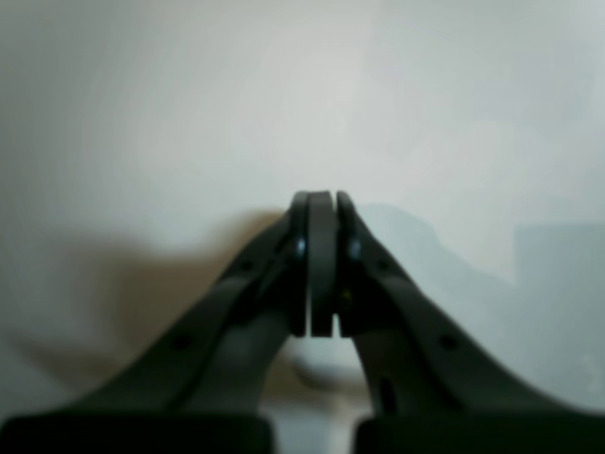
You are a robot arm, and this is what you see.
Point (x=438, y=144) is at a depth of 12.2 cm.
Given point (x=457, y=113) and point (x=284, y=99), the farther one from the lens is point (x=284, y=99).
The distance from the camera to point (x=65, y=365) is 25.5 cm.
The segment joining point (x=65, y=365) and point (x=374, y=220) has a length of 25.4 cm.
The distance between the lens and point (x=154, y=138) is 18.1 cm.
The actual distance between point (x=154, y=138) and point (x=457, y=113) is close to 14.5 cm.
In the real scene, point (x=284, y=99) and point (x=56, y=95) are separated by 15.0 cm, point to point.
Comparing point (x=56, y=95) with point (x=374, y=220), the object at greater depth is point (x=56, y=95).
